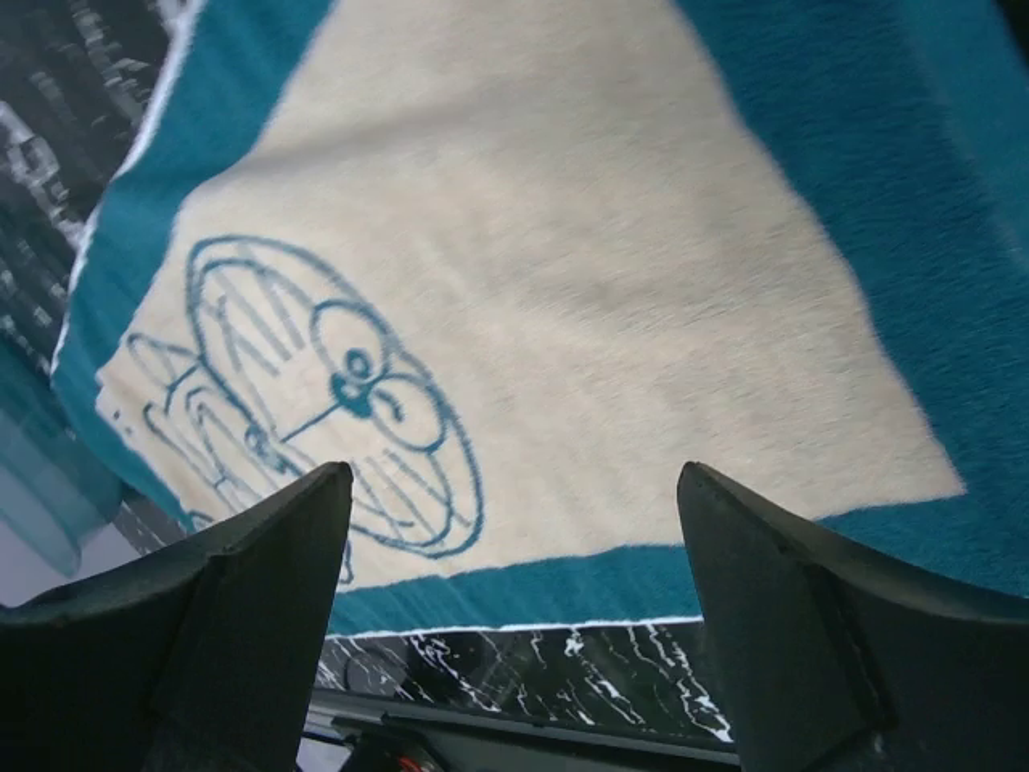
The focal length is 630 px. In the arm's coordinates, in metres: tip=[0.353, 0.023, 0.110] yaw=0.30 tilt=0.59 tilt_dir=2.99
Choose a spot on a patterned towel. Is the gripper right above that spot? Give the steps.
Patterned towel: pixel (484, 253)
Spot straight below the gripper: (662, 303)
Error right in the image: about -0.072 m
Error up in the image: about 0.003 m
Image right, in the arm's axes = (cos(yaw), sin(yaw)) = (cos(0.30), sin(0.30)) = (0.955, 0.296)
Image up, in the arm's axes = (-sin(yaw), cos(yaw)) = (-0.296, 0.955)
Move = error right * image right + error up * image up = -0.072 * (0.955, 0.296) + 0.003 * (-0.296, 0.955) = (-0.070, -0.018) m
Target = tip + move = (0.353, 0.023) + (-0.070, -0.018) = (0.283, 0.005) m
Distance to move = sqrt((-0.070)^2 + (-0.018)^2) = 0.072 m
Lined up (within 0.02 m)? 0.072 >= 0.02, so no
